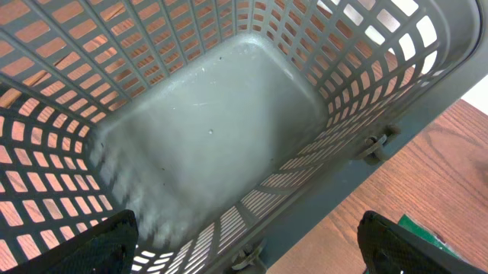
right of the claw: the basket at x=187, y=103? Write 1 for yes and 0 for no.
0
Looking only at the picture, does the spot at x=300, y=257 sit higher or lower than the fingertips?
lower
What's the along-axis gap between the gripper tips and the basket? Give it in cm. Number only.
31.4
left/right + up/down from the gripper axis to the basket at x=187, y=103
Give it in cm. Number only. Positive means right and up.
-9.4, -5.6
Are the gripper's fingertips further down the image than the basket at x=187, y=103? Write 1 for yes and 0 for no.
1
